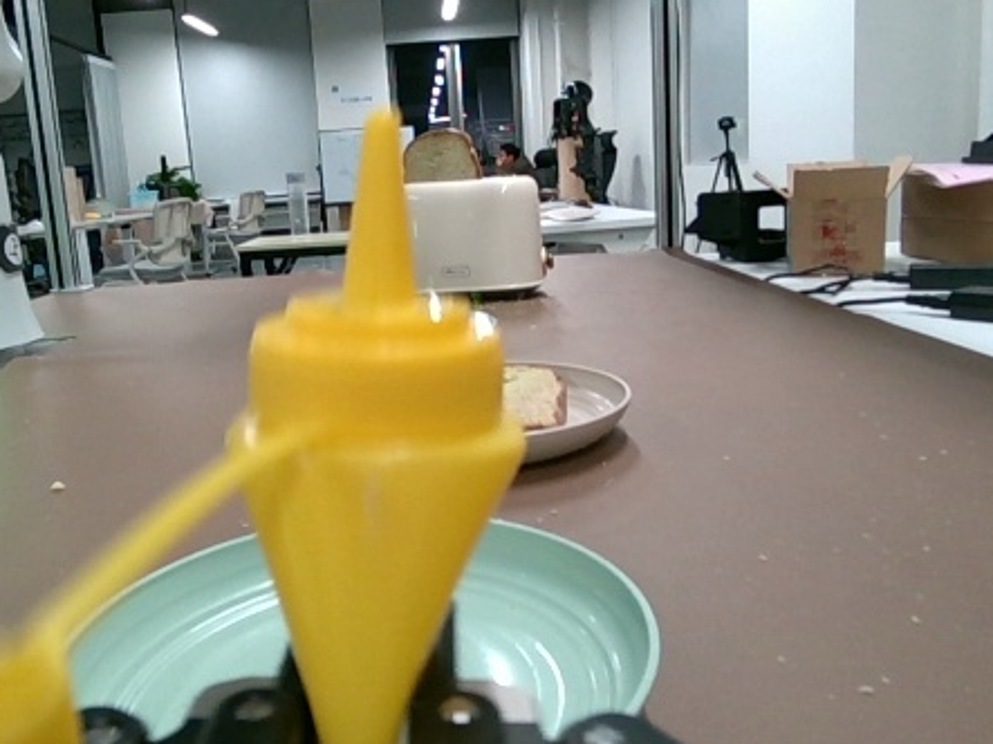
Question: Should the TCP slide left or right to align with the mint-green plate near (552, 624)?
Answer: Right

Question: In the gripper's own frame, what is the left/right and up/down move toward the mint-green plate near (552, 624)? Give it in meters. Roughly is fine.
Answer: Right: 0.05 m, down: 0.07 m

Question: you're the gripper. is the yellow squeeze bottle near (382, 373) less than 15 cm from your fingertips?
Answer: Yes

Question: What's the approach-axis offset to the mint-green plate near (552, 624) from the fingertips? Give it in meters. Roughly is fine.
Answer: Approx. 0.15 m

